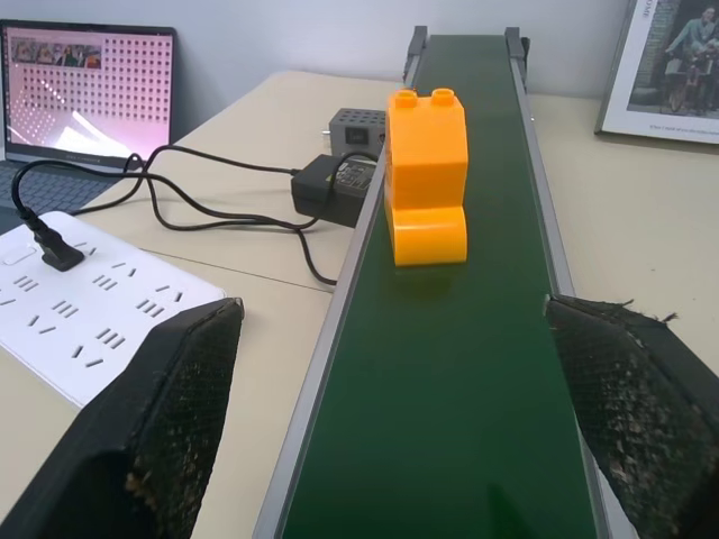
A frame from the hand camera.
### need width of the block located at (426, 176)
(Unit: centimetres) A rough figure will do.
4

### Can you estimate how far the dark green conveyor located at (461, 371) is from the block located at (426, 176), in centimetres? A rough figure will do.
9

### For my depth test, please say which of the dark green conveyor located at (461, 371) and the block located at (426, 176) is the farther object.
block

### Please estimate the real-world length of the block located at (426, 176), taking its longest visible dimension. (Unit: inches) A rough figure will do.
3

